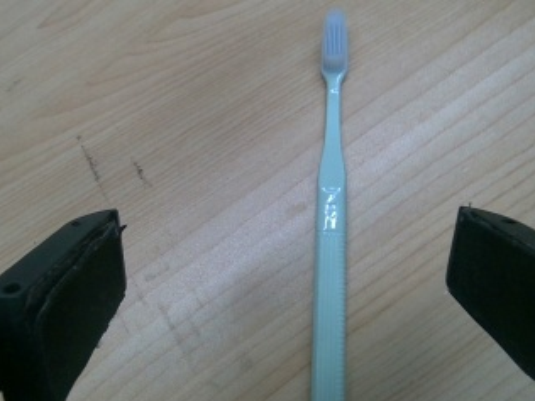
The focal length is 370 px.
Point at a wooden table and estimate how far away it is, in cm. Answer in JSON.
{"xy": [185, 109], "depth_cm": 18.7}
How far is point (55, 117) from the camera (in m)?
0.200
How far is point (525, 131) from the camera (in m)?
0.154
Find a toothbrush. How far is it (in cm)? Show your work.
Location: (329, 254)
Edge pixels: (317, 208), (346, 208)
Span in the image = 346 − 317 = 29 px
True span ≈ 1.2 cm
Depth = focal length × true span / span in the image = 370 × 1.2 / 29 = 15.3 cm
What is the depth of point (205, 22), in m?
0.197
